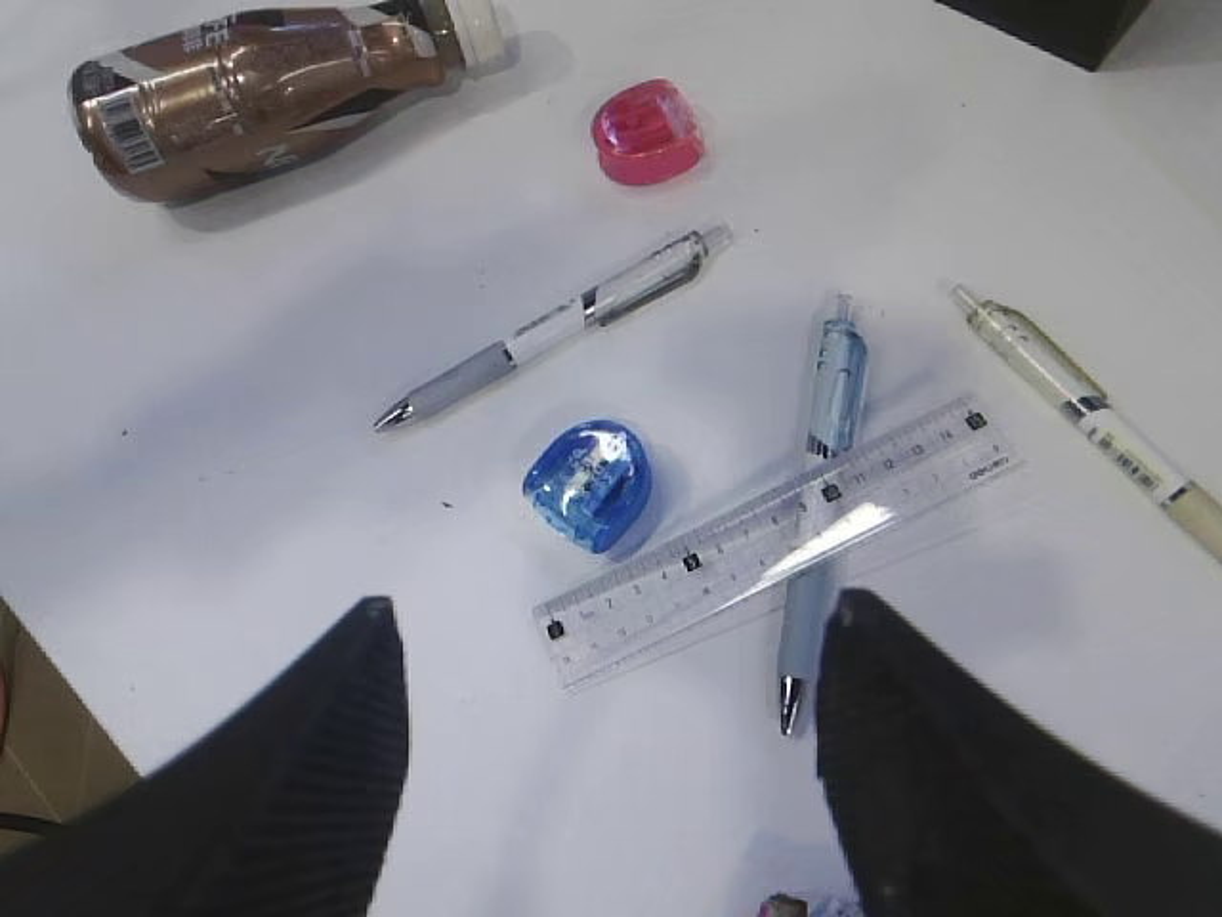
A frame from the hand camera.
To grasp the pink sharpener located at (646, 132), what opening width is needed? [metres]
0.039m.

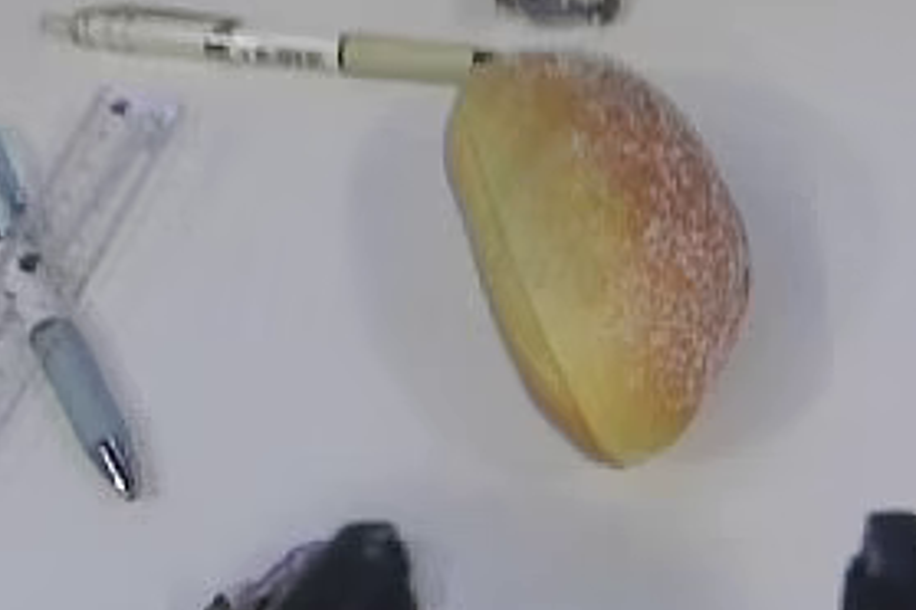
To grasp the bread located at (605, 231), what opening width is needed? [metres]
0.059m.

